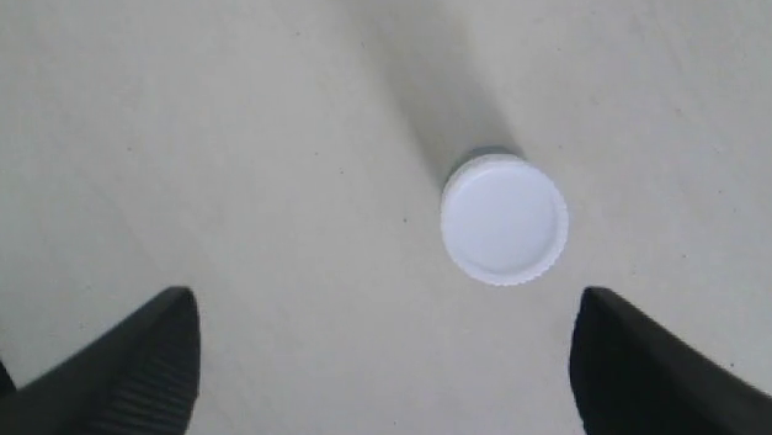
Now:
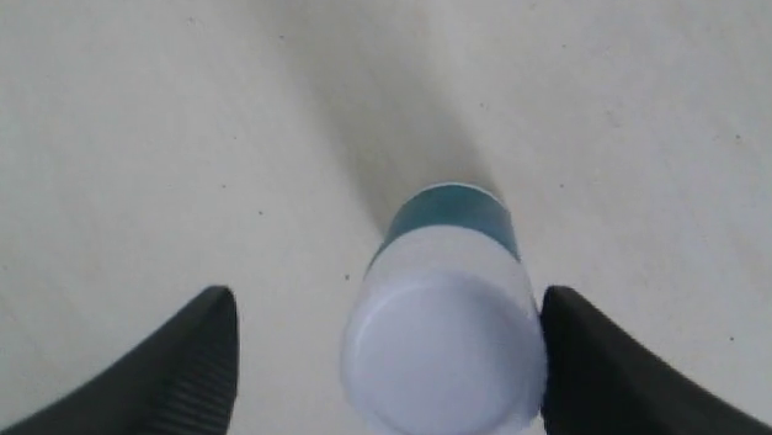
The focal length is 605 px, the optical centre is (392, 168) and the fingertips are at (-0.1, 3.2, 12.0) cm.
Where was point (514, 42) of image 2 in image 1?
[526, 46]
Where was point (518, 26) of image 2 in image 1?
[528, 35]
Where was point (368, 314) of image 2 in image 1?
[457, 191]
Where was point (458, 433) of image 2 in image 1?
[515, 264]
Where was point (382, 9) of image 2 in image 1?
[433, 22]
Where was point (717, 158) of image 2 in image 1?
[665, 125]
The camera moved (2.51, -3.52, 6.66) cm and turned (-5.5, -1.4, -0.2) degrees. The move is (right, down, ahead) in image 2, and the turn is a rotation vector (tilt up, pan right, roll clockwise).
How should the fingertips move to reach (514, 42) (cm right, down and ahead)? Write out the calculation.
In image 1: (526, 46)
Lens distortion: small
Without the rotation = (526, 46) rotated by (5.5, 1.4, 0.2) degrees = (546, -16)
Parallax in y = -16 - 42 = -58 px
Pixels from centre = -16 - 168 = -184 px
Depth = (focal length × move down - pixels from centre × move ahead) / parallax = (605 × (-3.52) - (-184) × 6.66) / (-58) = (-2129.6 - (-1225.44)) / (-58) = -904.16 / (-58) = 15.6 cm
Right of the camera = (x - centre x) × depth / focal length = (514 - 392) × 15.6 / 605 = 3.1 cm
Down from the camera = (y - centre y) × depth / focal length = (42 - 168) × 15.6 / 605 = -3.2 cm
Offset = (right, down, depth) - fingertips = (3.1, -3.2, 15.6) - (-0.1, 3.2, 12.0) = (3.2, -6.4, 3.6) cm
Between the fingers? no
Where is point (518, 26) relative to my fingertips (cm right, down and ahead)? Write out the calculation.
In image 1: (528, 35)
Lens distortion: small
Without the rotation = (528, 35) rotated by (5.5, 1.4, 0.2) degrees = (548, -28)
Parallax in y = -28 - 26 = -54 px
Pixels from centre = -28 - 168 = -196 px
Depth = (focal length × move down - pixels from centre × move ahead) / parallax = (605 × (-3.52) - (-196) × 6.66) / (-54) = (-2129.6 - (-1305.36)) / (-54) = -824.24 / (-54) = 15.3 cm
Right of the camera = (x - centre x) × depth / focal length = (518 - 392) × 15.3 / 605 = 3.2 cm
Down from the camera = (y - centre y) × depth / focal length = (26 - 168) × 15.3 / 605 = -3.6 cm
Offset = (right, down, depth) - fingertips = (3.2, -3.6, 15.3) - (-0.1, 3.2, 12.0) = (3.3, -6.8, 3.3) cm
Between the fingers? no
